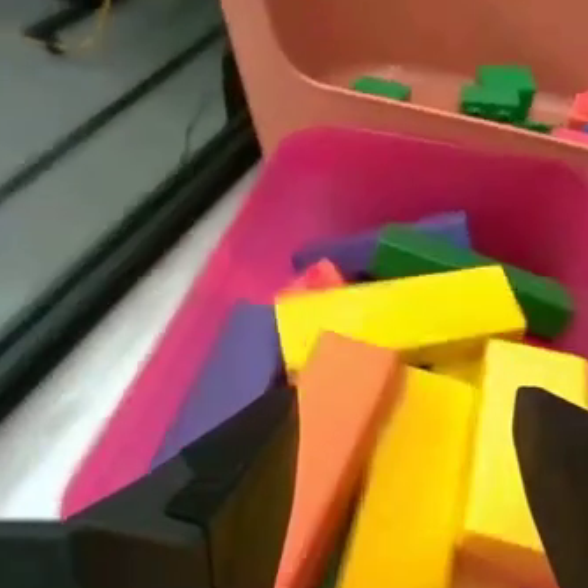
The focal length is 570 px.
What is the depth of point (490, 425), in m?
0.149
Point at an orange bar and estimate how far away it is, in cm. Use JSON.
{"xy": [347, 379], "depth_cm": 15.6}
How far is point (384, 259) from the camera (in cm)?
20.9
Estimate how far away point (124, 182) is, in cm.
169.9
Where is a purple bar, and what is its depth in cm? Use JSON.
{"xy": [242, 367], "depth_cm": 18.1}
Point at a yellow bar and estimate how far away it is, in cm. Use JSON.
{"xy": [426, 317], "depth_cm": 17.5}
